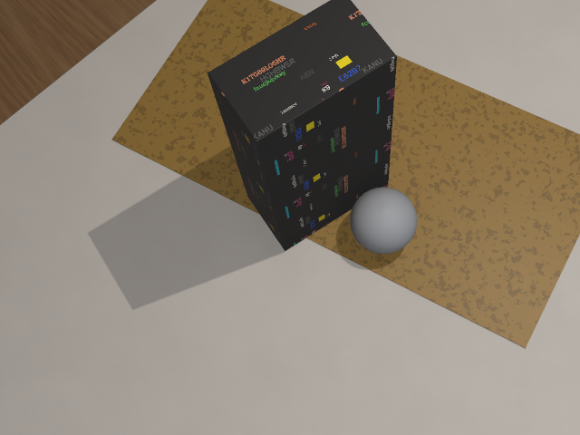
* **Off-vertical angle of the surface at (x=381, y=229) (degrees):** 53
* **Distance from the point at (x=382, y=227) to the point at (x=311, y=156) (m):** 0.133
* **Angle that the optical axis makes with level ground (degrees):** 68
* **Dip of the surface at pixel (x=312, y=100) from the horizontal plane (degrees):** 2
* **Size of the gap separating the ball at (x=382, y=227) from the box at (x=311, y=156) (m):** 0.006
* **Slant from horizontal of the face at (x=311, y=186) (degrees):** 90
